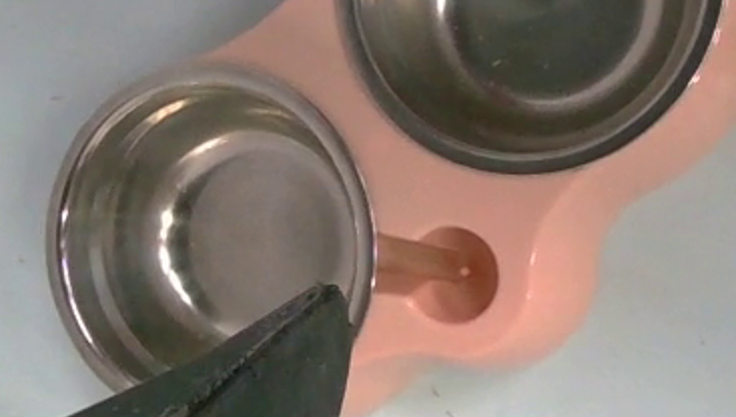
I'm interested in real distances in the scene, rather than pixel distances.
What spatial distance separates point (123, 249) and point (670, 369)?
22.3cm

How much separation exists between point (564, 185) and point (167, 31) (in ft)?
0.675

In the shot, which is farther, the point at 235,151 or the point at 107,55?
the point at 107,55

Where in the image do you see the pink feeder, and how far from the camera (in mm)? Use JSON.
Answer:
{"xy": [648, 113], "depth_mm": 269}

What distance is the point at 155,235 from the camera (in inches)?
15.03

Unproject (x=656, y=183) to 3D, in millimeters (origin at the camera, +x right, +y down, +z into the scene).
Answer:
(108, -9, 309)

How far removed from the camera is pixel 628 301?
0.324 meters

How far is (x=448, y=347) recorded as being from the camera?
0.986ft

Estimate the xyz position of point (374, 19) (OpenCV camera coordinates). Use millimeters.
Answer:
(3, -67, 312)

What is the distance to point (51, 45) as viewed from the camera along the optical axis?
0.429m

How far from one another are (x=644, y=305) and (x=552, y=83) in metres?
0.093

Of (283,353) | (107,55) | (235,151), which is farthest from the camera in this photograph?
(107,55)

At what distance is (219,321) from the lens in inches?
14.93

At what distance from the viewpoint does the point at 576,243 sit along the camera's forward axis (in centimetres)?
30.0

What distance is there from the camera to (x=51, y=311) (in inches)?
17.04

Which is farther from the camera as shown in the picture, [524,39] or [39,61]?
[39,61]

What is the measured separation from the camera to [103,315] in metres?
0.363
